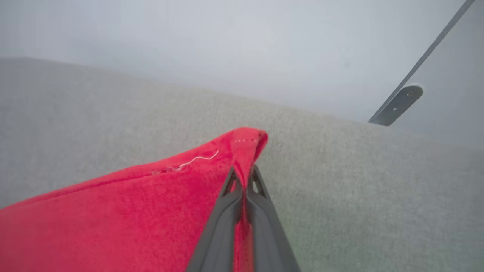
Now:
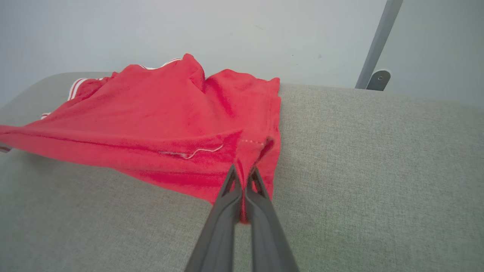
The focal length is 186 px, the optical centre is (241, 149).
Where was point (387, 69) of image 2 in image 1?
[420, 84]
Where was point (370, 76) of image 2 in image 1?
[397, 92]
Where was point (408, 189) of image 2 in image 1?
out of view
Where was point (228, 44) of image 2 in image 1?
[225, 34]
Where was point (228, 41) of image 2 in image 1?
[227, 30]
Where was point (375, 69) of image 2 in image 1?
[405, 84]
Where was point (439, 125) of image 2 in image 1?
out of view
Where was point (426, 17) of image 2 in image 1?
out of view
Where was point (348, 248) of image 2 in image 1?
out of view
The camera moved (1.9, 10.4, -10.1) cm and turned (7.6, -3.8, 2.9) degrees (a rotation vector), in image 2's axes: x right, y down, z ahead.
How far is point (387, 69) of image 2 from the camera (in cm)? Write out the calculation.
Match in image 1: (420, 84)
Lens distortion: too large to triangulate
Depth: about 45.6 cm
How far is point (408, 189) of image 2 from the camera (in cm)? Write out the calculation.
Match in image 1: out of view, so can't triangulate
Depth: about 17.7 cm
